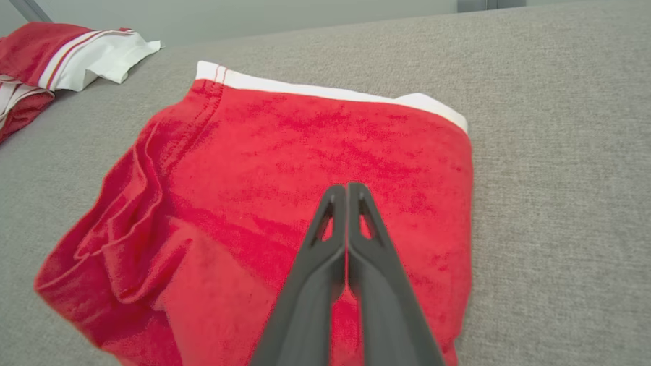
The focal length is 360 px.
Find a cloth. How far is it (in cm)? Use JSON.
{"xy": [52, 57], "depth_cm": 38.0}
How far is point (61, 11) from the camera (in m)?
0.770
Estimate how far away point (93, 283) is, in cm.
13.8
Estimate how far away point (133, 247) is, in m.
0.146
